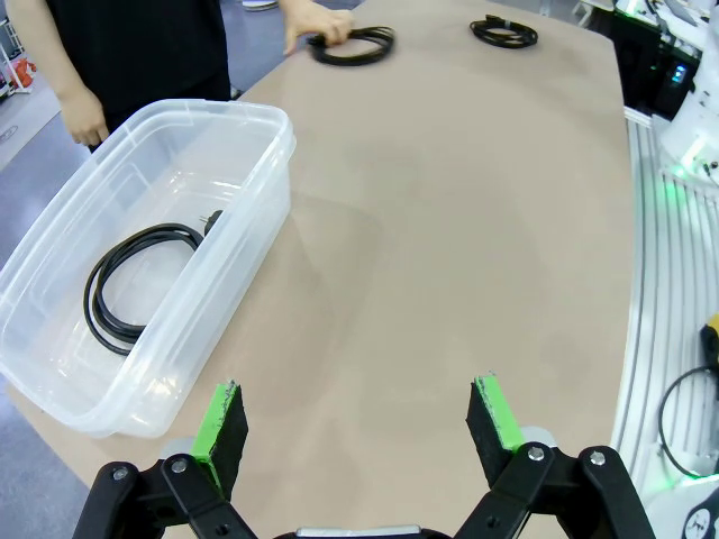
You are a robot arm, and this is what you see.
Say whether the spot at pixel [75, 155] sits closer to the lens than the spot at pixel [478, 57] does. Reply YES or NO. NO
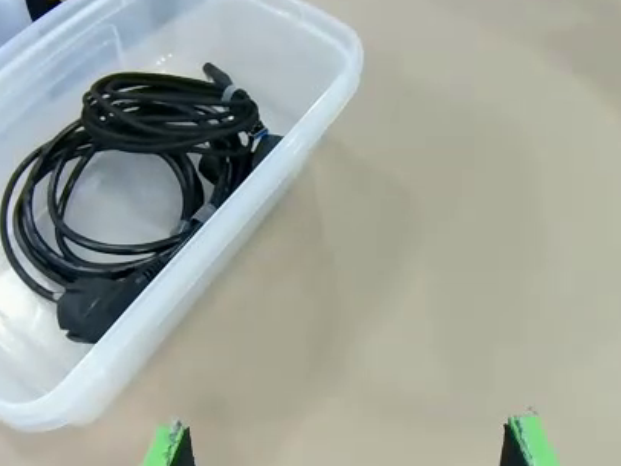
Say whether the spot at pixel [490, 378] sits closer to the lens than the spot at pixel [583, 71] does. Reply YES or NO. YES
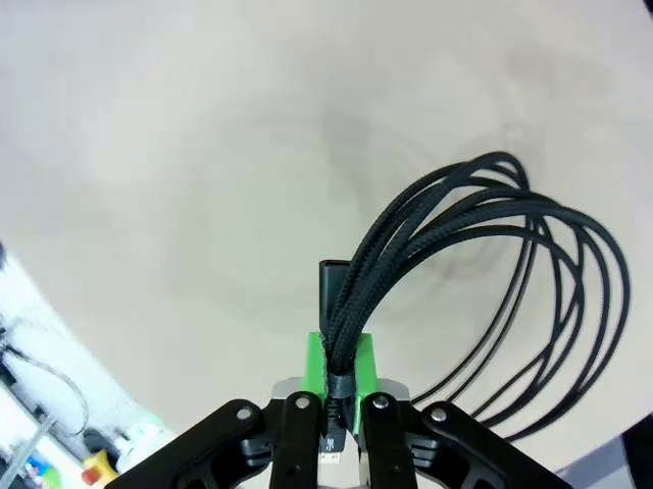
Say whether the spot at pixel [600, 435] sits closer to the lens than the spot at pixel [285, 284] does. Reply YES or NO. NO
